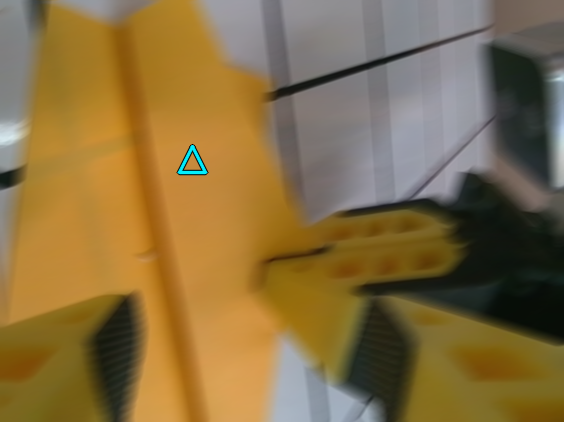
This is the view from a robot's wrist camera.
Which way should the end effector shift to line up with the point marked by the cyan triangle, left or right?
left

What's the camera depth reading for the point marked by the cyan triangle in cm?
13.9

